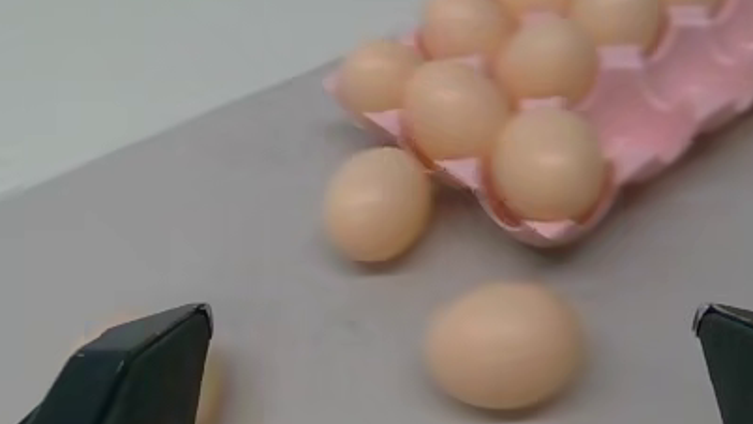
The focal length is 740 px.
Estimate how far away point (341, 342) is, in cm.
24.1
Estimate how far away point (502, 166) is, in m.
0.25
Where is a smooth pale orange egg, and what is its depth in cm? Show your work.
Location: (452, 107)
Edge pixels: (427, 154), (475, 69)
Span in the image = √((475 - 427)² + (154 - 69)²) = 98 px
Real span ≈ 3.7 cm
Distance from the camera = focal length · real span / span in the image = 740 · 3.7 / 98 = 27.9 cm
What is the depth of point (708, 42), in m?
0.30
